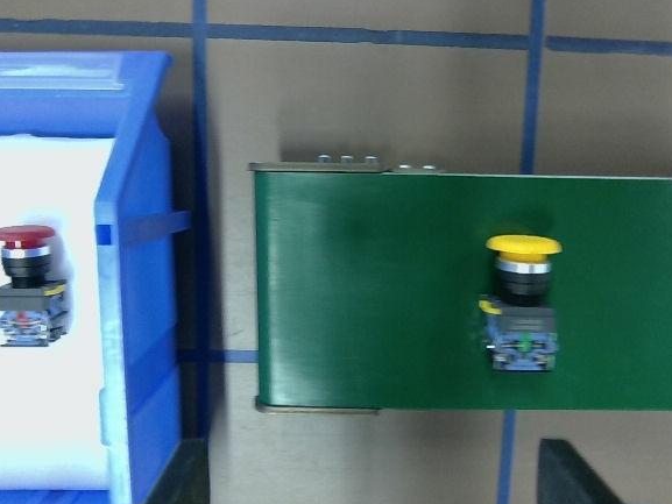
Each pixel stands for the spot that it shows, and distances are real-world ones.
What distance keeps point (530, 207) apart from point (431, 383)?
0.126 m

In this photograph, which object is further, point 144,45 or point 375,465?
point 375,465

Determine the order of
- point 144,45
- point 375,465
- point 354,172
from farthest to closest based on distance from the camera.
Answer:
point 375,465 → point 144,45 → point 354,172

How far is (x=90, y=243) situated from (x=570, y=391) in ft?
1.101

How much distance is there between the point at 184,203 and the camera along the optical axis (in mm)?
396

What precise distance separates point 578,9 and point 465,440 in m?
0.329

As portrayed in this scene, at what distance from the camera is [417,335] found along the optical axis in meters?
0.341

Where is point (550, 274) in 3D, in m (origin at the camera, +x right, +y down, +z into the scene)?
(0.132, 0.014, 0.334)

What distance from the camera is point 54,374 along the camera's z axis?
0.385m

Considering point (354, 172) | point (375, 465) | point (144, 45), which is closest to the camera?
point (354, 172)

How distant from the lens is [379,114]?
0.390 metres

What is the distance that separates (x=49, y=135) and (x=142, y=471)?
0.753ft

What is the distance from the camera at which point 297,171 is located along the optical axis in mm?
327

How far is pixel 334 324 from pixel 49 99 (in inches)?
8.70

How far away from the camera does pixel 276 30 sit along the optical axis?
0.383 metres

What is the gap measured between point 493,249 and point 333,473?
8.79 inches

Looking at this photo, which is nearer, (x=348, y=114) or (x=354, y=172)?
(x=354, y=172)

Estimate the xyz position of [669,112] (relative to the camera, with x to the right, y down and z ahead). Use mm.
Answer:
(240, -101, 389)

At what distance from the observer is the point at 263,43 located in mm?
384

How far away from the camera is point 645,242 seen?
0.333 meters

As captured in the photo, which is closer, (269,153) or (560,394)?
(560,394)

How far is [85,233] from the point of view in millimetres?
373

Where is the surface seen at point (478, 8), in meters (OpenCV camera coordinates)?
(0.100, -0.171, 0.380)
